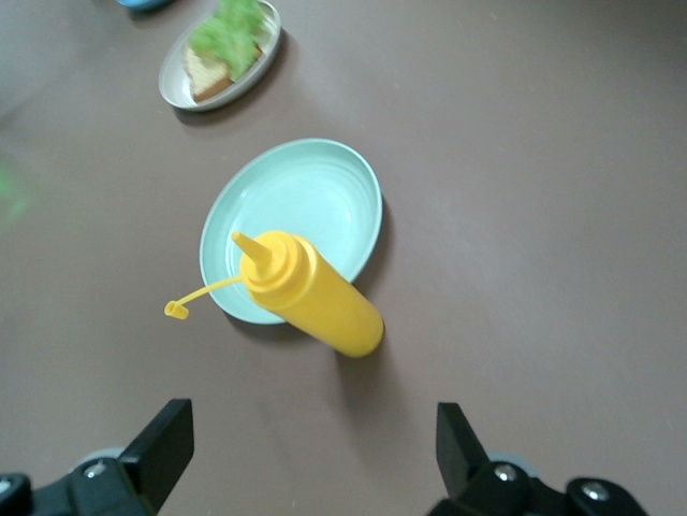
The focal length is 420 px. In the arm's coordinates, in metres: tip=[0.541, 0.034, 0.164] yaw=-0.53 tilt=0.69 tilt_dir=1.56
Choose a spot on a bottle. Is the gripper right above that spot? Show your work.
Bottle: at (284, 273)
Where the gripper would land: (417, 436)
Gap right in the picture ≈ -0.030 m
Gap up in the picture ≈ 0.074 m
Picture right, in the arm's axes = (cos(yaw), sin(yaw)) = (cos(-0.53), sin(-0.53)) = (0.863, -0.506)
Picture up, in the arm's axes = (-sin(yaw), cos(yaw)) = (0.506, 0.863)
Move = gap right × picture right + gap up × picture up = -0.030 × (0.863, -0.506) + 0.074 × (0.506, 0.863) = (0.012, 0.079) m
Target = tip + move = (0.541, 0.034) + (0.012, 0.079) = (0.553, 0.113) m
Length of the move = √(0.012² + 0.079²) = 0.080 m
Lined up (within 0.02 m)? 0.080 ≥ 0.02, so no
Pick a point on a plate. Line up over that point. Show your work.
Plate: at (311, 188)
Where the gripper would land: (417, 436)
Gap right in the picture ≈ -0.088 m
Gap up in the picture ≈ 0.242 m
Picture right, in the arm's axes = (cos(yaw), sin(yaw)) = (cos(-0.53), sin(-0.53)) = (0.863, -0.506)
Picture up, in the arm's axes = (-sin(yaw), cos(yaw)) = (0.506, 0.863)
Move = gap right × picture right + gap up × picture up = -0.088 × (0.863, -0.506) + 0.242 × (0.506, 0.863) = (0.047, 0.253) m
Target = tip + move = (0.541, 0.034) + (0.047, 0.253) = (0.588, 0.287) m
Length of the move = √(0.047² + 0.253²) = 0.257 m
Already lined up (within 0.02 m)? 0.257 ≥ 0.02, so no
